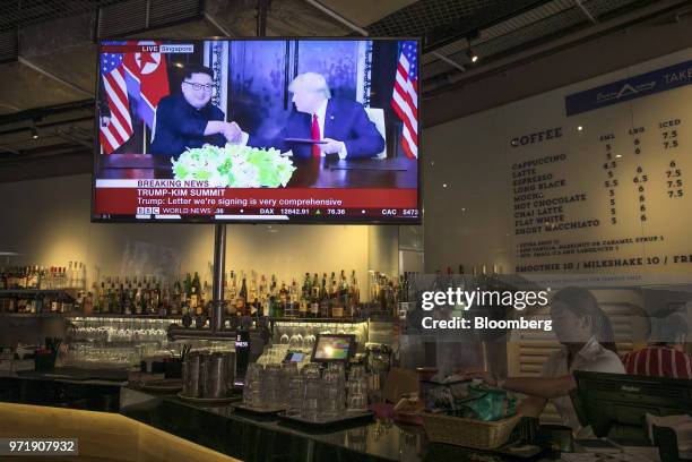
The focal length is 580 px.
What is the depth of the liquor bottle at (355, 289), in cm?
445.9
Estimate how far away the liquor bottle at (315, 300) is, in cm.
443.6
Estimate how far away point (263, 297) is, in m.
4.715
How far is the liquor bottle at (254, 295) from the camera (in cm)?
472.3
